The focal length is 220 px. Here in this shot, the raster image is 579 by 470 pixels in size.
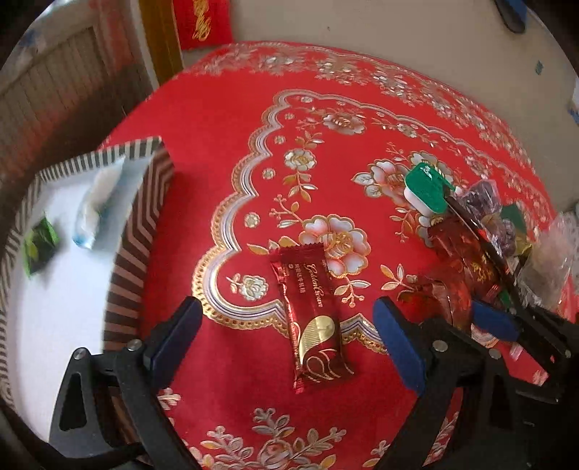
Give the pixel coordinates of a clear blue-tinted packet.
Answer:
(98,210)

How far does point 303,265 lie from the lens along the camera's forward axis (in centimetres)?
13.0

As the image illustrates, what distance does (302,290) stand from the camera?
0.400 ft

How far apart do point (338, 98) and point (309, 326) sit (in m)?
0.266

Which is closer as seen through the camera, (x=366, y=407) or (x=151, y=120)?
(x=366, y=407)

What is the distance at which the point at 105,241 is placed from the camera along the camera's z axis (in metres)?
0.137

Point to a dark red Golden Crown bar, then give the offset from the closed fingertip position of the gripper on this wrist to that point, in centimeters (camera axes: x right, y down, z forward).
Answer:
(313,318), offset (1.5, 0.9, -1.6)

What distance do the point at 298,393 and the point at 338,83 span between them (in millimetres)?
360

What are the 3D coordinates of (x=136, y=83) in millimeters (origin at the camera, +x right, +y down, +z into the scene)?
(-393, -407, 375)

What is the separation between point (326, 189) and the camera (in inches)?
6.59

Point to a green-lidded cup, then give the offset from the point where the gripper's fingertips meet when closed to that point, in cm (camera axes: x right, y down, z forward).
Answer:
(427, 188), offset (11.7, -7.7, 2.5)

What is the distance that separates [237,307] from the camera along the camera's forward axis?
0.127m

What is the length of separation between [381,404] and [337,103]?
0.298m

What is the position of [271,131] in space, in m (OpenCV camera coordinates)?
(-0.015, -0.105, 0.199)

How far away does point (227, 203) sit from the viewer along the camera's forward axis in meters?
0.159

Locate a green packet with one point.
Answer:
(40, 242)

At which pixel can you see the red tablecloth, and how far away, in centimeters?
(217, 127), 20.2 centimeters

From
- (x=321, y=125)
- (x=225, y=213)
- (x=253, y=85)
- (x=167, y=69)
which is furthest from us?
(x=167, y=69)

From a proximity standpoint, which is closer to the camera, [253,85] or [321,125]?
[321,125]

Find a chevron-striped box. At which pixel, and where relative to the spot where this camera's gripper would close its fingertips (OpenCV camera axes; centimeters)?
(145, 235), offset (-9.6, -3.7, -0.2)

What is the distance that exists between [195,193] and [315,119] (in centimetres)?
14.5

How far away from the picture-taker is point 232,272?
0.136 m

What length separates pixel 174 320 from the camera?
0.276 feet
